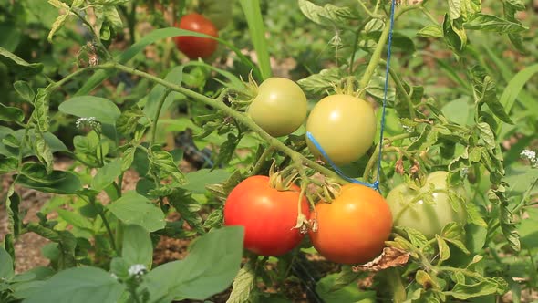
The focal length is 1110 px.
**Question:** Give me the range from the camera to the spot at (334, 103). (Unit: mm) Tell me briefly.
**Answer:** I'd say 950 mm.

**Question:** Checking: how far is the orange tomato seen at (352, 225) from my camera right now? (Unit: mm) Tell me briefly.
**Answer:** 906 mm from the camera.

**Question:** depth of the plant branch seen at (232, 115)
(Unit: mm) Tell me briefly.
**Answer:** Roughly 951 mm from the viewpoint.

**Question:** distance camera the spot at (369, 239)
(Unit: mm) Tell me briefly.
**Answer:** Its depth is about 916 mm.

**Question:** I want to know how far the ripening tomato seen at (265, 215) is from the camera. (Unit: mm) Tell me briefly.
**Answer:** Looks like 903 mm.

